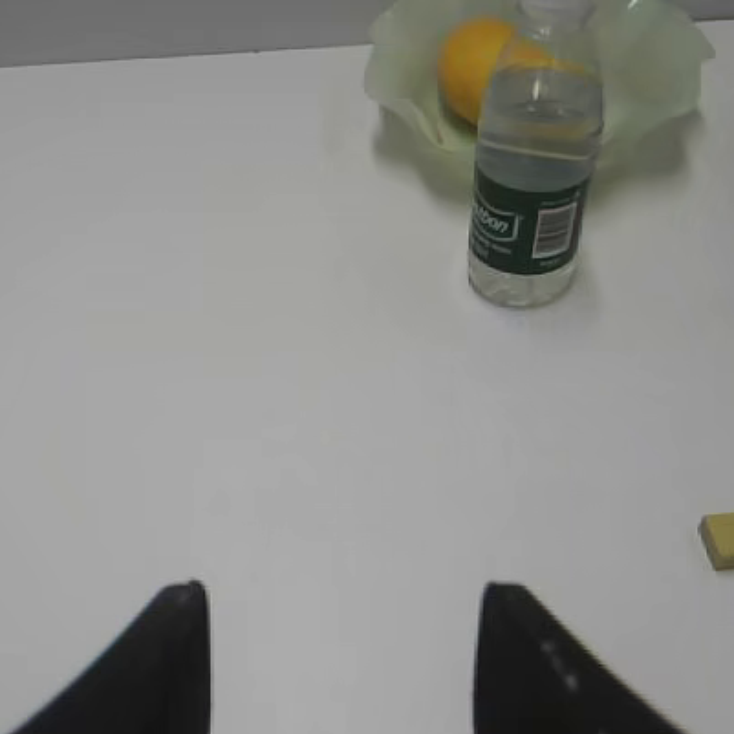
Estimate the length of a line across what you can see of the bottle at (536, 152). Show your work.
Actual span ~ 5.6 cm
Endpoints: (476, 146), (595, 158)
Span in the image = sqrt((595 - 476)**2 + (158 - 146)**2) = 120 px
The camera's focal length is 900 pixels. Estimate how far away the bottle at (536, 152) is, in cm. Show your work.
Distance from the camera = focal length * actual span / span in the image = 900 * 5.6 / 120 = 42.0 cm
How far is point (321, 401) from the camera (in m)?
0.454
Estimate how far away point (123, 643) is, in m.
0.099
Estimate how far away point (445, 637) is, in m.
0.369
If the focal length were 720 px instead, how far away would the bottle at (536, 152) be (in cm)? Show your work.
Distance from the camera = focal length * actual span / span in the image = 720 * 5.6 / 120 = 33.6 cm
